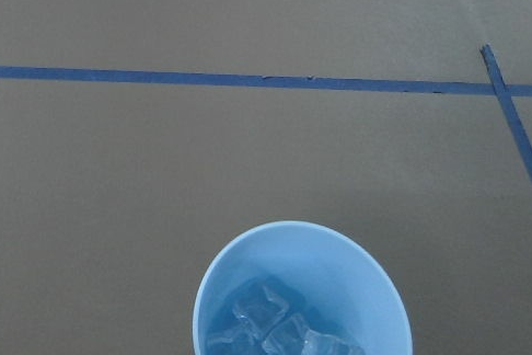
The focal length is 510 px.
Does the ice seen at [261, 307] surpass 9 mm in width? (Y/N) Y
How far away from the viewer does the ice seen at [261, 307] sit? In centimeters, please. 24.4
